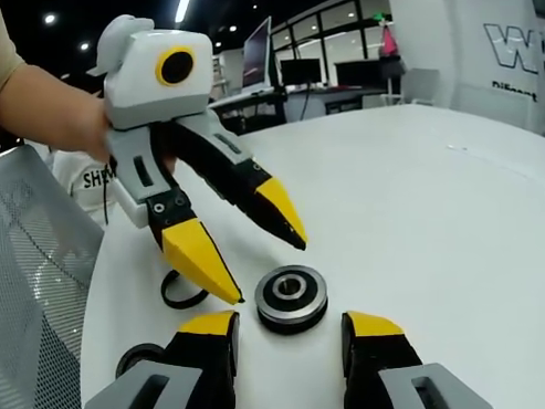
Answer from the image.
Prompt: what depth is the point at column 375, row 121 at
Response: Maybe 583 mm.

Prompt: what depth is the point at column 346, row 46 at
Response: Maybe 3089 mm.

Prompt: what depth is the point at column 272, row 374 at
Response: Maybe 100 mm.

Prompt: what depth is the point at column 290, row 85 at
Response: Maybe 2364 mm.

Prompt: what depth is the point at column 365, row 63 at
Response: Maybe 2559 mm.

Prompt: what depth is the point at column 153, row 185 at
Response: Maybe 115 mm.

